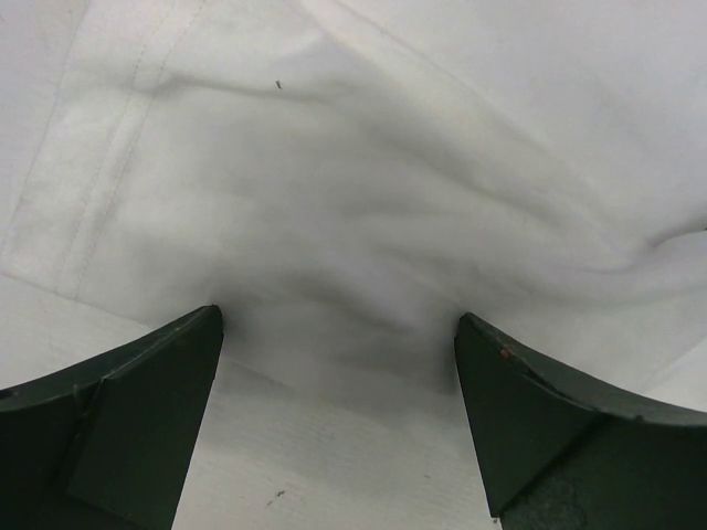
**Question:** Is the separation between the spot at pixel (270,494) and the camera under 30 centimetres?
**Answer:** Yep.

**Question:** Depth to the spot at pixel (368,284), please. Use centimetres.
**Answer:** 14.4

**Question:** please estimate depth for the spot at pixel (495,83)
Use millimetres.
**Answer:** 125

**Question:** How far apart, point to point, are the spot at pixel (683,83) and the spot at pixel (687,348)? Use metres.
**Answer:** 0.087

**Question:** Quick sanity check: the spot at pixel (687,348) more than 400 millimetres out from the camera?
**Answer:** Nope.

